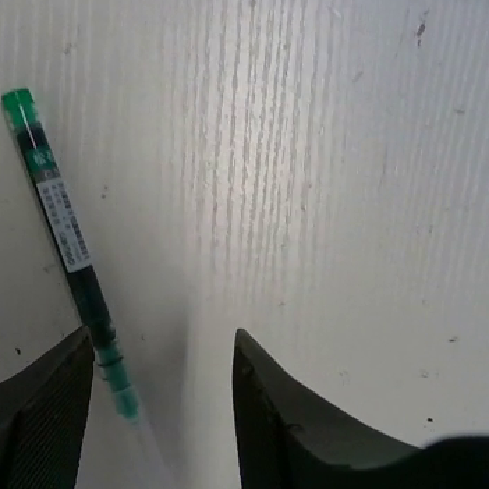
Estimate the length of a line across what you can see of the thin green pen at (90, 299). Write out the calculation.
Physical size ~ 11.6 cm
Edges: (12, 90), (135, 420)
Size in the image = sqrt((135 - 12)**2 + (420 - 90)**2) = 352 px
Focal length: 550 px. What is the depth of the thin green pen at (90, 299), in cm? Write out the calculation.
Distance = focal length * physical size / size in the image = 550 * 11.6 / 352 = 18.1 cm
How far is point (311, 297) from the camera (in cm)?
19.3
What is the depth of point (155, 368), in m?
0.192
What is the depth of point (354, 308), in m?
0.195
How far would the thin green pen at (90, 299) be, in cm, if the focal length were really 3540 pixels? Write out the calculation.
Distance = focal length * physical size / size in the image = 3540 * 11.6 / 352 = 116.7 cm
